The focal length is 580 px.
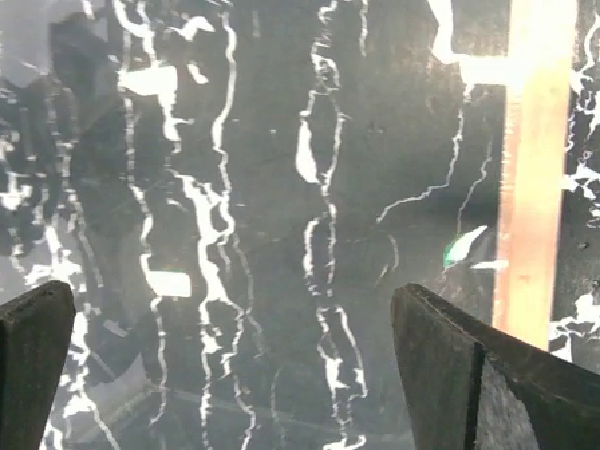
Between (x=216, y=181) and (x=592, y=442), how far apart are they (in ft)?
0.733

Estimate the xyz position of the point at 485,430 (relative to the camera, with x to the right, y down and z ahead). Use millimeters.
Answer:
(29, 33, 94)

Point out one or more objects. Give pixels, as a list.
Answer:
- glass (233,101)

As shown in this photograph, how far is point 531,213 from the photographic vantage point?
0.226 meters

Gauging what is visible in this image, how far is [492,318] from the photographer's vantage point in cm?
24.0

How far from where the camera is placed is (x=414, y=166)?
238mm

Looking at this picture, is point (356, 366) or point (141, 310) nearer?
point (356, 366)

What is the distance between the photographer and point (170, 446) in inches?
12.46

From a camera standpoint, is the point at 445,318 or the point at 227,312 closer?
the point at 445,318

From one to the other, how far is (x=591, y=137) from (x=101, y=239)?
23.2 cm

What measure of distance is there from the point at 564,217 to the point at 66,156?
0.239 metres

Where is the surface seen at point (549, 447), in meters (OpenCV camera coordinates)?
(0.031, 0.028, 0.074)

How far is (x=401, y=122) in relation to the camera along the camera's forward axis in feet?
0.776

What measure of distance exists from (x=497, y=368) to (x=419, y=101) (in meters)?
0.160

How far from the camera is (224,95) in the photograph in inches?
10.32

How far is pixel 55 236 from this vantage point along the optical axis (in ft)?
1.037

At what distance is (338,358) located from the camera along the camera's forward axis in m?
0.268

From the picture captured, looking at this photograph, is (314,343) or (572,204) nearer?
(572,204)
